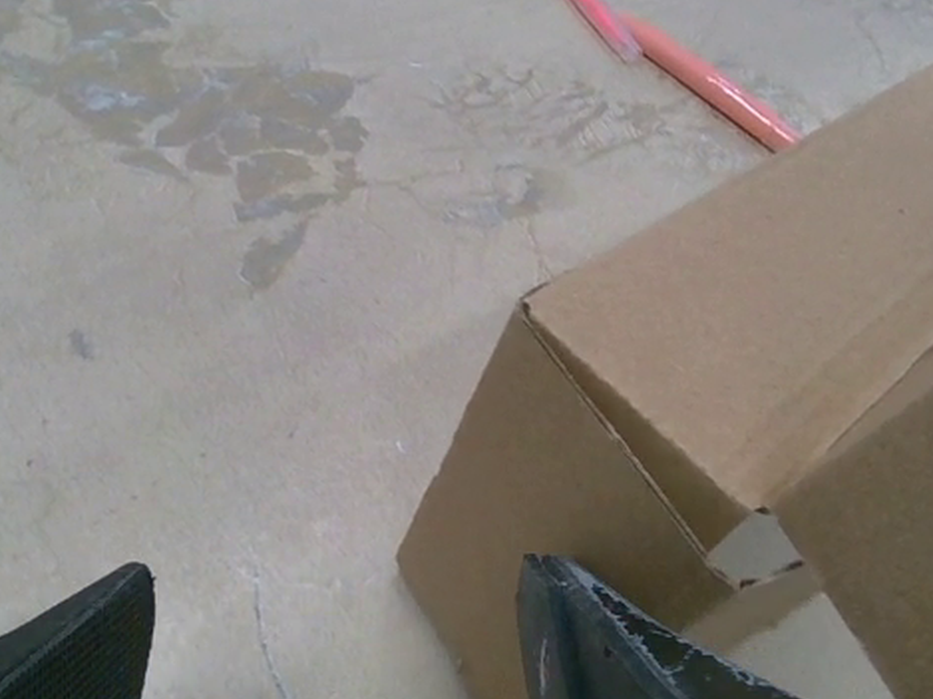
the paper box @ 687,369 horizontal side vs hand - Right
the paper box @ 687,369 forward separation from the gripper tips along the gripper's pointing direction - 1.8 cm
